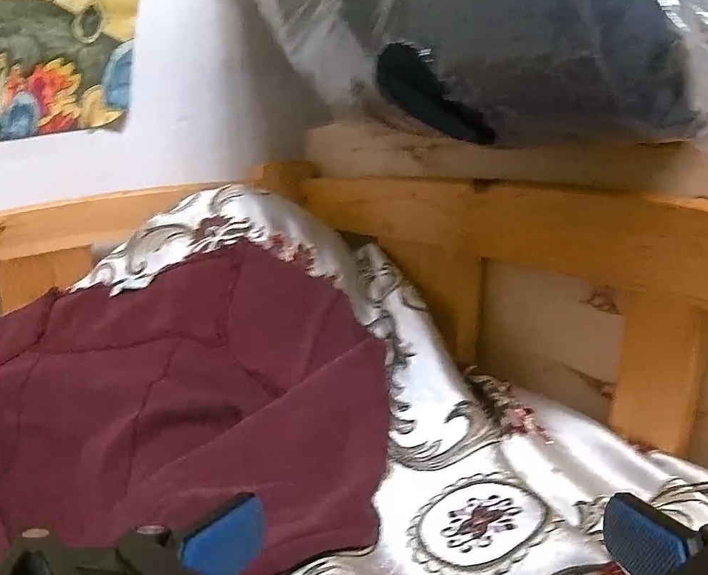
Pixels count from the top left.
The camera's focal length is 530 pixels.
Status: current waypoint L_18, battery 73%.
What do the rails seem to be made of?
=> The rails seem to be made of wood.
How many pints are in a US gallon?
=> 8 pints
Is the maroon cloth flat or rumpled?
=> The maroon cloth is rumpled.
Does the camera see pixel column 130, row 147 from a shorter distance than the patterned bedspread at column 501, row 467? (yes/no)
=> No.
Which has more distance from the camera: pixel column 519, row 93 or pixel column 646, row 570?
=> Pixel column 519, row 93.
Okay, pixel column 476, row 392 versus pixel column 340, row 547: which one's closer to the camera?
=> Pixel column 340, row 547.
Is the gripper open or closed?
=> The gripper is open.
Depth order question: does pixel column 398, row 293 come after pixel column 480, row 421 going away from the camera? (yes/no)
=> Yes.
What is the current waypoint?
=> L_18
